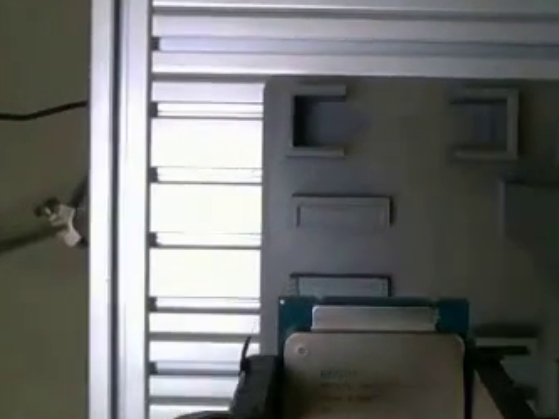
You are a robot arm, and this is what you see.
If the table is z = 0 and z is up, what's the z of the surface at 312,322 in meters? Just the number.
0.242

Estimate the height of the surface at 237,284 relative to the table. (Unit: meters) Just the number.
0.000

